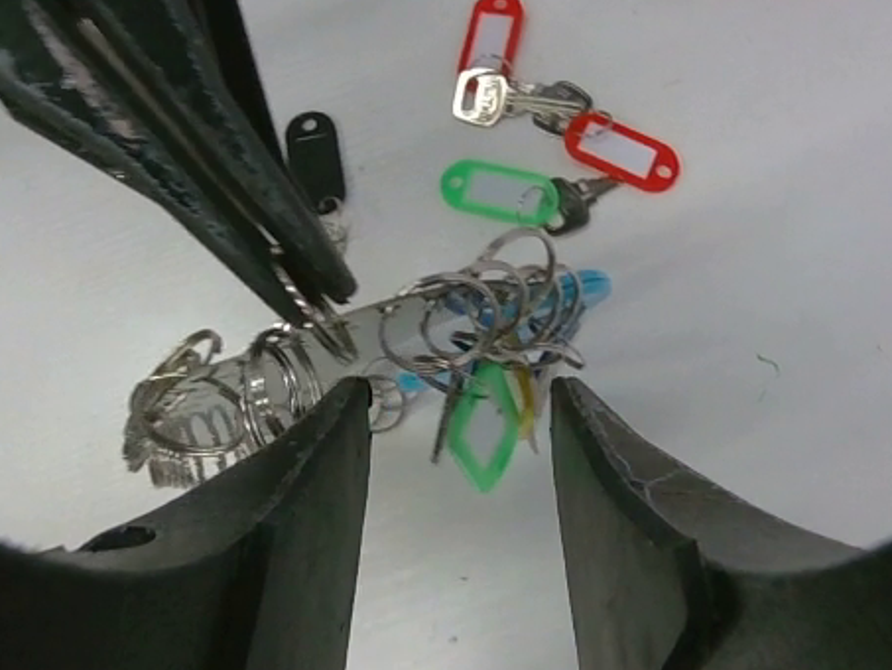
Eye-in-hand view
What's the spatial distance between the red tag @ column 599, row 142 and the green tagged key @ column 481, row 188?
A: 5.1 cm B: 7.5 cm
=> A: 5.1 cm
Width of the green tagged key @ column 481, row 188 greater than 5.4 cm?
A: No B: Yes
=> A: No
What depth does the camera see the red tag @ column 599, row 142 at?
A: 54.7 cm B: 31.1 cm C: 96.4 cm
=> B: 31.1 cm
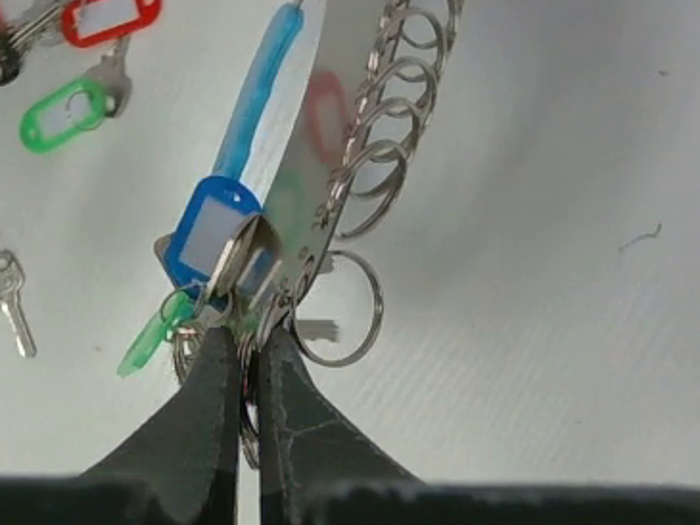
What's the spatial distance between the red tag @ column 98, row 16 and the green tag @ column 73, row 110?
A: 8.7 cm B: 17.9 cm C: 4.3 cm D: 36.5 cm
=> C: 4.3 cm
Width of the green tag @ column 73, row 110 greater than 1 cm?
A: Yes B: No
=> A: Yes
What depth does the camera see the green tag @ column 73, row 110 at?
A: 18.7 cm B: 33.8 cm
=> B: 33.8 cm
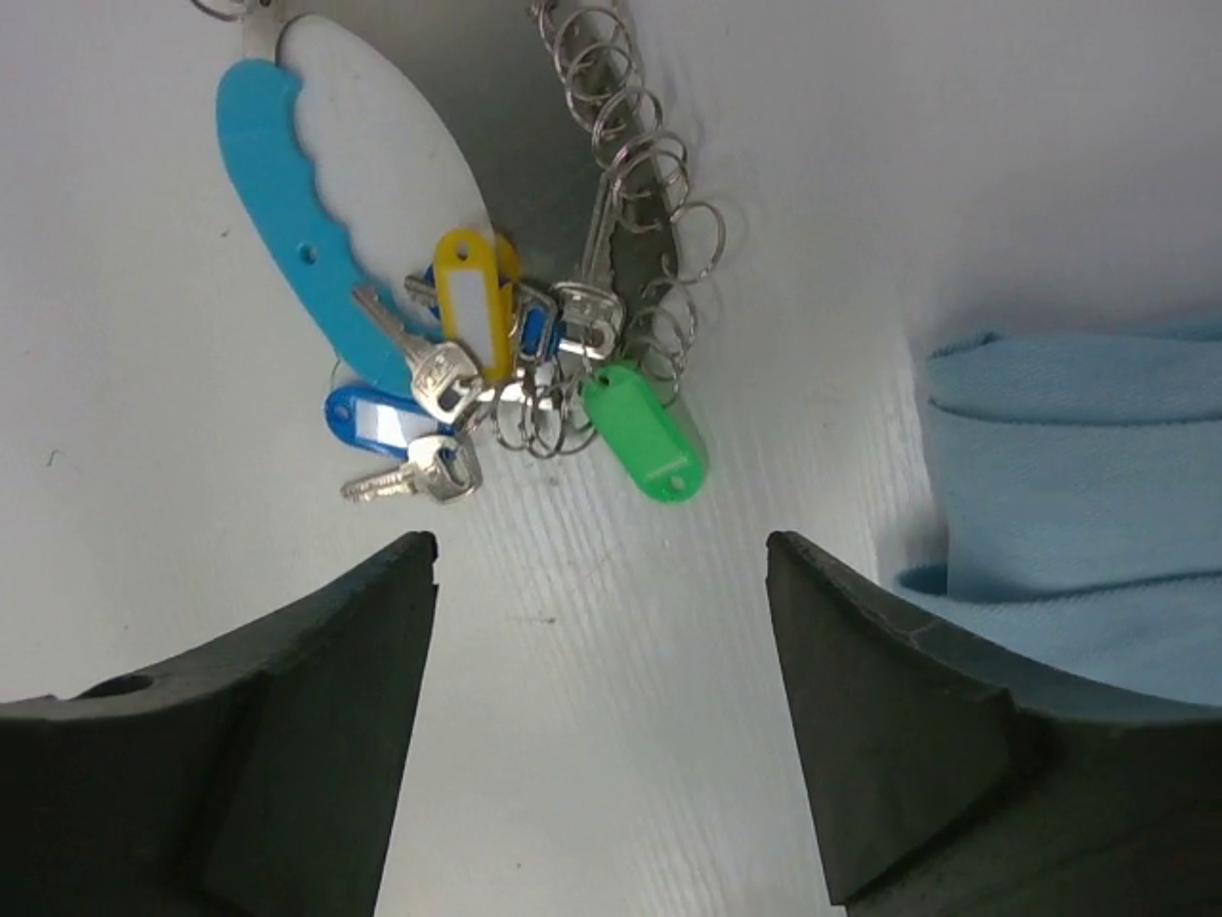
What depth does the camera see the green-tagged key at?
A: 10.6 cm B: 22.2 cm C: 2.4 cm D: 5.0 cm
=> B: 22.2 cm
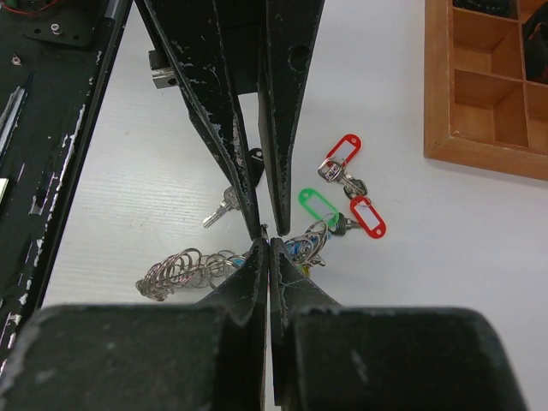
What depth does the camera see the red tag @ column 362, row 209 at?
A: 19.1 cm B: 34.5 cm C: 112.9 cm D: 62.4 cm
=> B: 34.5 cm
